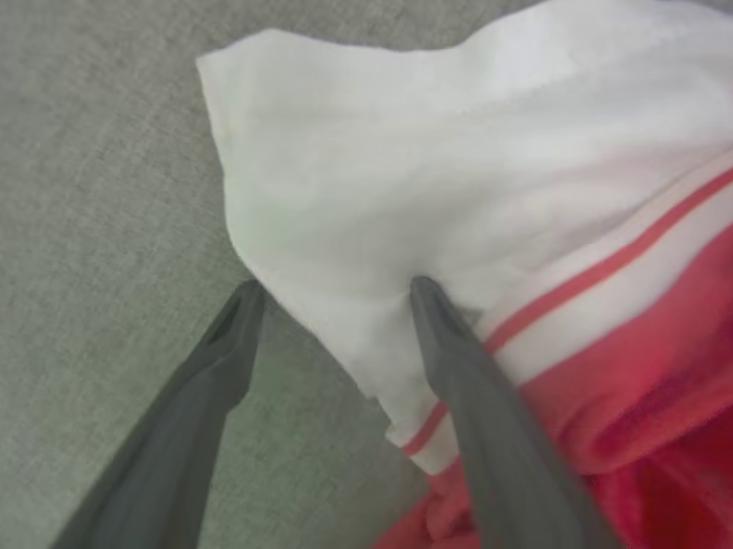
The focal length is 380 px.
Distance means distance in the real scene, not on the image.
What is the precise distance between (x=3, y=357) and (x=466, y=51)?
14.9cm

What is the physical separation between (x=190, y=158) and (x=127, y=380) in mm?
63

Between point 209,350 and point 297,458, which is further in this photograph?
point 297,458

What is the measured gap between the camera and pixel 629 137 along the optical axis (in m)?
0.089

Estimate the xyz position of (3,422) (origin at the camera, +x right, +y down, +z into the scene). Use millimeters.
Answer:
(-107, 44, 103)

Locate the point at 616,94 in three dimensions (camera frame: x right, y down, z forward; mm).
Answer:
(59, -43, 87)

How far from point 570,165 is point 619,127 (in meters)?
0.014

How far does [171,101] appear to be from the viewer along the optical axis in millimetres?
91

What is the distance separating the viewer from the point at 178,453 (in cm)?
6.2

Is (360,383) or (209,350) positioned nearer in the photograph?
(209,350)

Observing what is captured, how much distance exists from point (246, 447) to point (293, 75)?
0.099 m

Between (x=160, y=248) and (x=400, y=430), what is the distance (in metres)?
0.080

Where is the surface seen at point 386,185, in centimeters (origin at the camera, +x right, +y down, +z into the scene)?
(0.5, -2.1, 8.9)

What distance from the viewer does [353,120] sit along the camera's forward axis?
0.088 meters

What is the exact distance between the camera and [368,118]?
0.088 metres

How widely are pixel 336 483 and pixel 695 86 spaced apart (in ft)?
0.452

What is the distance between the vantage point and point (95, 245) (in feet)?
0.315

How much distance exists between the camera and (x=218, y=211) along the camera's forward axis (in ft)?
0.310

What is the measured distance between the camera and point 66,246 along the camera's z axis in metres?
0.096

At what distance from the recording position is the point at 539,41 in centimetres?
8.4

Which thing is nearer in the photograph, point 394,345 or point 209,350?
point 209,350
